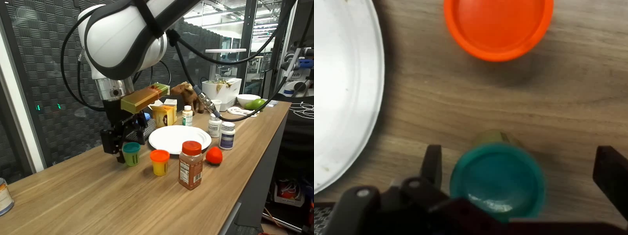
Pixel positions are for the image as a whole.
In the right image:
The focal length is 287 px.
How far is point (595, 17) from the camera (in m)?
0.18
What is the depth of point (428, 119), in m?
0.20
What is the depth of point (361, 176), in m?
0.22
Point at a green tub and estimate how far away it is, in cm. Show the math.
Location: (498, 181)
Edge pixels: (460, 157), (545, 197)
Size in the image = sqrt((545 - 460)^2 + (197 - 157)^2) = 94 px
Physical size: about 4.9 cm
Depth = focal length * physical size / size in the image = 287 * 4.9 / 94 = 15.0 cm
